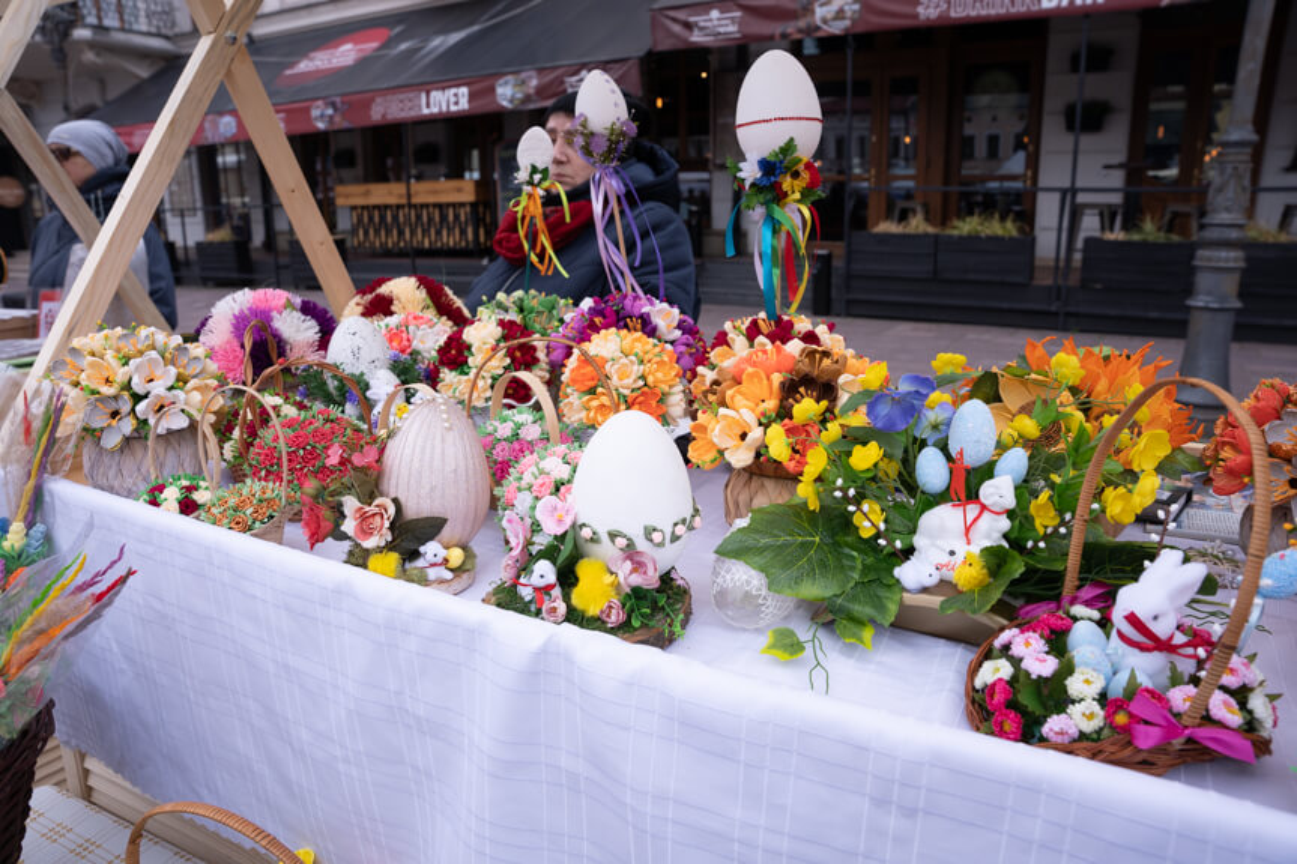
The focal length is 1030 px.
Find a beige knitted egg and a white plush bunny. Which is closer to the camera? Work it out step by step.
Beige knitted egg: at (439, 469), depth ≈ 107.3 cm
White plush bunny: at (1153, 624), depth ≈ 76.4 cm
Depths: 76.4 < 107.3
Closer to the camera: white plush bunny
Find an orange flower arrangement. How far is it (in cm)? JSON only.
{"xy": [627, 377], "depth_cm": 122.7}
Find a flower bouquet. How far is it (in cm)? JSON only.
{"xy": [571, 574], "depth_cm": 98.2}
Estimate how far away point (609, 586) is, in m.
0.933
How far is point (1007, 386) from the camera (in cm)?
103.8
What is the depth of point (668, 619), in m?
0.950
